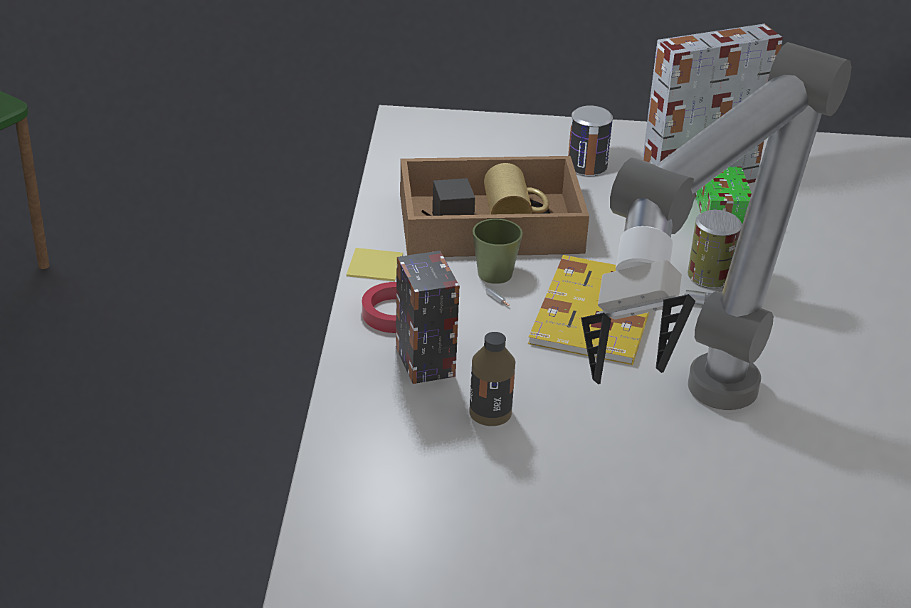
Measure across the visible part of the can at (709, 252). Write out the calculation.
Actual size ≈ 12.7 cm
Endpoints: (700, 286), (722, 210)
Apparent size = √((722 − 700)² + (286 − 210)²) = 79 px
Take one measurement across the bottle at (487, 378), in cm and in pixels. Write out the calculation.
Actual size ≈ 6.0 cm
Endpoints: (471, 377), (514, 380)
Apparent size = √((514 − 471)² + (380 − 377)²) = 43 px
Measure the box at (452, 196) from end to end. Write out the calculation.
Actual size ≈ 6.9 cm
Endpoints: (433, 197), (474, 196)
Apparent size = √((474 − 433)² + (197 − 196)²) = 41 px
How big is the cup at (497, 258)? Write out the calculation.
Actual size ≈ 10.8 cm
Endpoints: (497, 218), (497, 283)
Apparent size = 283 − 218 = 65 px
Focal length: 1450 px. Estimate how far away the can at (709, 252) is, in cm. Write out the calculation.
Depth = focal length × actual size / apparent size = 1450 × 12.7 / 79 = 233.1 cm
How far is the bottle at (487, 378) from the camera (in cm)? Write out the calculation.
Depth = focal length × actual size / apparent size = 1450 × 6.0 / 43 = 202.3 cm
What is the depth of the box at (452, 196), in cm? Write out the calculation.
Depth = focal length × actual size / apparent size = 1450 × 6.9 / 41 = 244.0 cm
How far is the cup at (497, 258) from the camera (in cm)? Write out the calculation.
Depth = focal length × actual size / apparent size = 1450 × 10.8 / 65 = 240.9 cm
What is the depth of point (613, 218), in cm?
253.4
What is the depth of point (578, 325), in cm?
224.8
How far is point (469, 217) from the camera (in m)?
2.380
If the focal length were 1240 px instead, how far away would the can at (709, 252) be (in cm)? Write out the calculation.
Depth = focal length × actual size / apparent size = 1240 × 12.7 / 79 = 199.3 cm
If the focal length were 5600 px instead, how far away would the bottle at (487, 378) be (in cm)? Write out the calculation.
Depth = focal length × actual size / apparent size = 5600 × 6.0 / 43 = 781.4 cm
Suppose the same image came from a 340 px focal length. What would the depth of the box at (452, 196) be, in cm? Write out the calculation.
Depth = focal length × actual size / apparent size = 340 × 6.9 / 41 = 57.2 cm
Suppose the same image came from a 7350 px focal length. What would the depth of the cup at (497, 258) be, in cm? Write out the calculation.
Depth = focal length × actual size / apparent size = 7350 × 10.8 / 65 = 1221.2 cm
